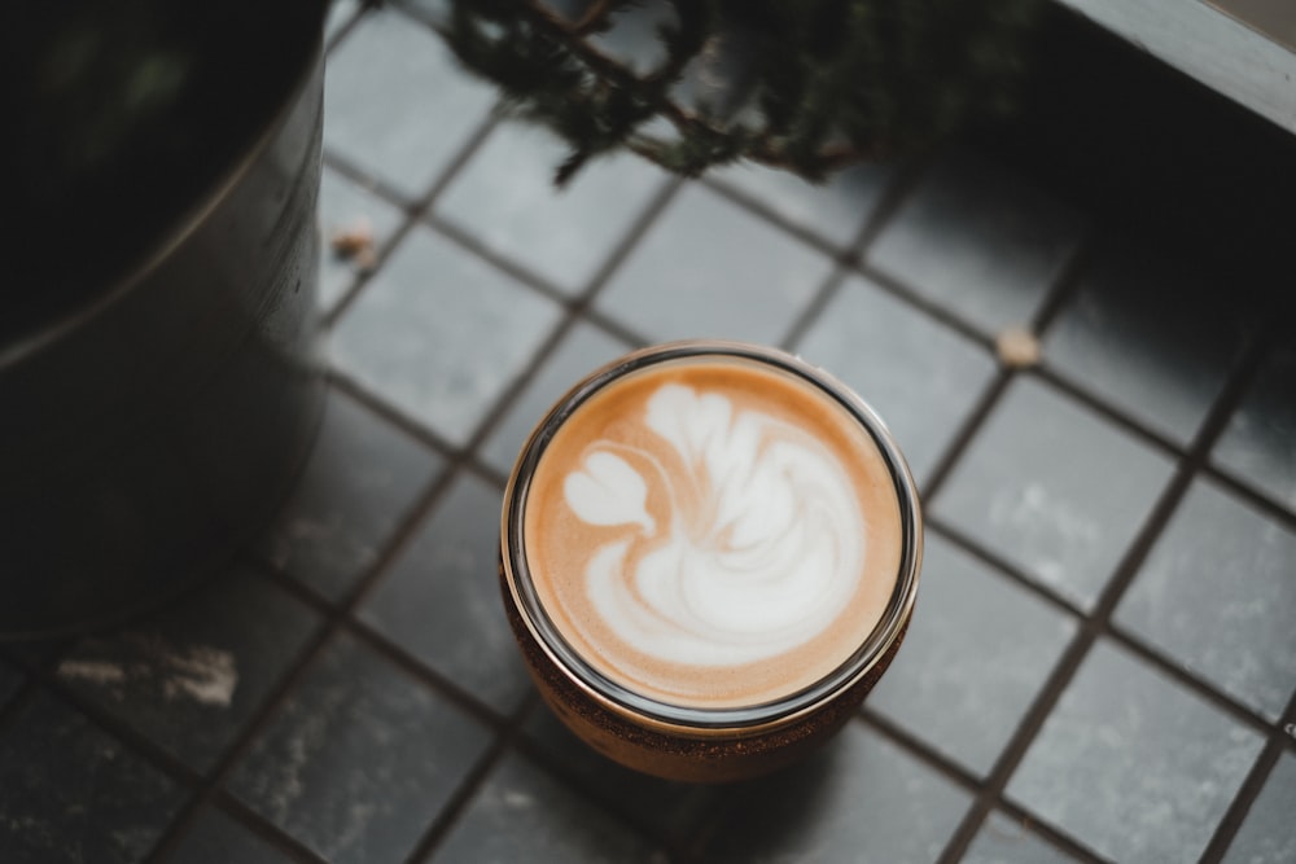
Input: Determine the distance from the glass cup at pixel column 567, row 628 to the glass rim at pixel column 695, row 713. Reply in plain English.
Output: The vector from the glass cup at pixel column 567, row 628 to the glass rim at pixel column 695, row 713 has a length of 3.3 cm.
Input: Find out if the glass cup at pixel column 567, row 628 is farther than 25 cm from the camera
(yes/no)
Output: Yes.
Input: Depth of the glass rim at pixel column 695, row 713 from the viewer? Reply in plain English.
Output: Relative to the camera, the glass rim at pixel column 695, row 713 sits at a depth of 38.3 cm.
Input: Work out how far the cup of coffee at pixel column 710, row 558 is from the camera's viewpoint. Reply in plain English.
Output: Looking through the camera, the cup of coffee at pixel column 710, row 558 is about 40.5 cm away.
Input: What distance separates pixel column 1159, row 267 from the cup of coffee at pixel column 710, row 558? Reply in plain English.
Output: Measured in 3D, the distance from pixel column 1159, row 267 to the cup of coffee at pixel column 710, row 558 is 18.3 cm.
Input: Need the farther of pixel column 875, row 463 and pixel column 967, row 535 from the camera. Reply in plain English.
Output: Of pixel column 875, row 463 and pixel column 967, row 535, the one sitting further away is pixel column 967, row 535.
Input: I need to know if pixel column 421, row 578 is closer than 80 cm to the camera. (yes/no)
Output: Yes.
